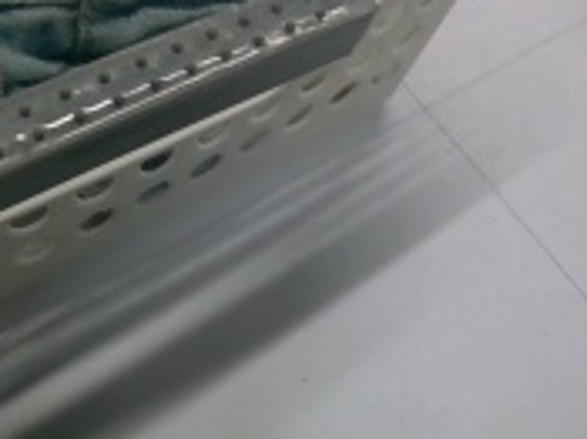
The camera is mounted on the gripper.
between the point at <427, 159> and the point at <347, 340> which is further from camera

point at <427, 159>

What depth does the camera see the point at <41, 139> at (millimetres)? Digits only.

104

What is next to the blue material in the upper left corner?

A shiny perforated metal strip.

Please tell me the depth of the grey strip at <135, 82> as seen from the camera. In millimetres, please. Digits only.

109

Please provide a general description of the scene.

The photo shows a pale panel with rows of holes, alongside a shiny perforated metal strip, above a smooth light-coloured surface. Blue, fabric-like material appears in the upper left corner. Soft, dark streaks of shadow and thin seam lines are visible on the light surface.

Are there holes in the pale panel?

Yes, there are.

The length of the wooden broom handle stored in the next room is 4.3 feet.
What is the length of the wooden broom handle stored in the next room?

4.3 feet.

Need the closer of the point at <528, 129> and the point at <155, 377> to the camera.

point at <155, 377>

